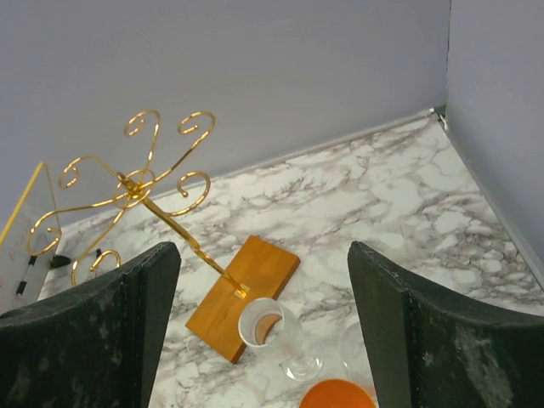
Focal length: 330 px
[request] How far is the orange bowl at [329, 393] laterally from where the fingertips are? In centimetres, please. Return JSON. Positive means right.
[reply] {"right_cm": 6.3}
